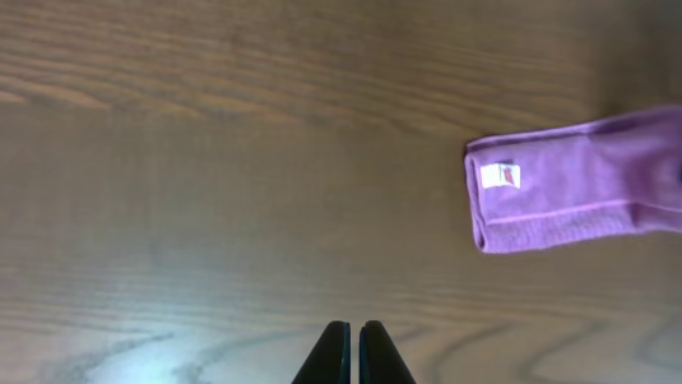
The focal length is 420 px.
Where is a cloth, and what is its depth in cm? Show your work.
Location: (574, 183)
Edges: (609, 119), (618, 233)
Span in the image = sqrt((618 - 609)^2 + (233 - 119)^2) = 114 px
Real span ≈ 12.3 cm
Depth = focal length * real span / span in the image = 420 * 12.3 / 114 = 45.3 cm
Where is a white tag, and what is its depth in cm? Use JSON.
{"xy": [497, 174], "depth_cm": 40.8}
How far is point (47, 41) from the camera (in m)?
0.33
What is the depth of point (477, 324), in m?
0.40
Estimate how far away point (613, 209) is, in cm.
43.6
